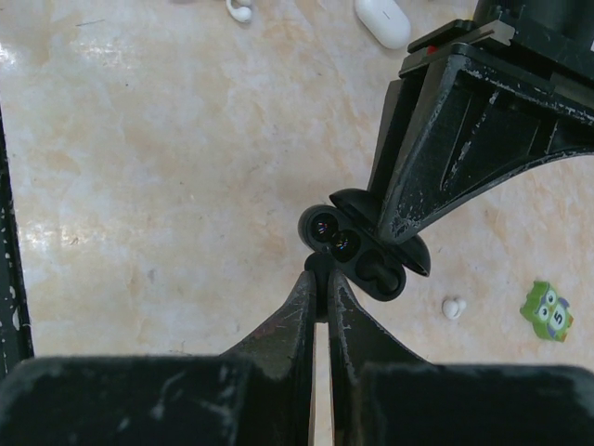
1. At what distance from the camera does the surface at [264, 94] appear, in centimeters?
35.8 centimeters
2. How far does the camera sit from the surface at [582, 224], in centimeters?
52.0 centimeters
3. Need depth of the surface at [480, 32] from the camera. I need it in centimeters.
14.9 centimeters
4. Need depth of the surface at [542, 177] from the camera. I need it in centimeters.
49.4 centimeters
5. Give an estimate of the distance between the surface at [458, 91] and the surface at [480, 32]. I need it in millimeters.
24 millimeters
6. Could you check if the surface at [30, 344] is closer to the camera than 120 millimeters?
no
